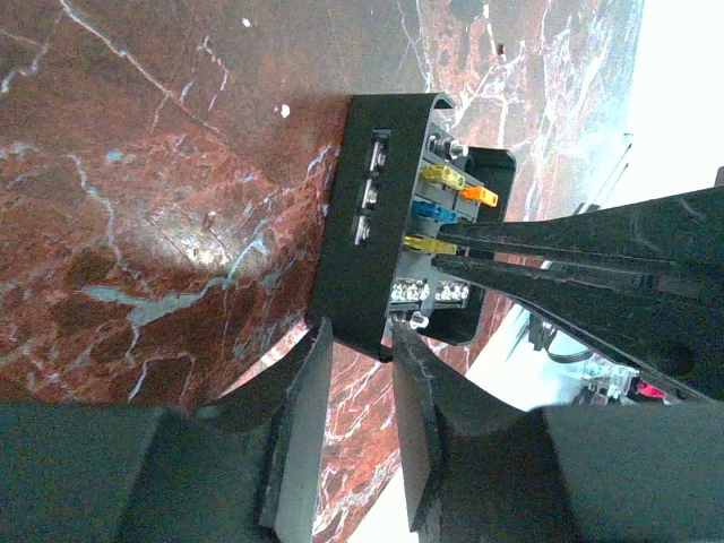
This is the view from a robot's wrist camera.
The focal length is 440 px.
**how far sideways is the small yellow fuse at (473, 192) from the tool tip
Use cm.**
5cm right.

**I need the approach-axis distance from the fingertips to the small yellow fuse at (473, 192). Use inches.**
Roughly 2in ahead of the tips.

